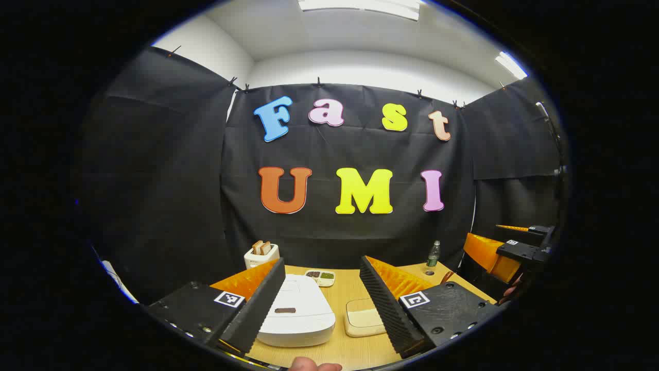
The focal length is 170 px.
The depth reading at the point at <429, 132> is 33.3 inches.
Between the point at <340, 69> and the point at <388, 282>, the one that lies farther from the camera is the point at <340, 69>.
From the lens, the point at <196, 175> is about 26.5 inches away.
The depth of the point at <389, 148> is 36.2 inches.
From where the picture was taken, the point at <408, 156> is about 35.0 inches away.
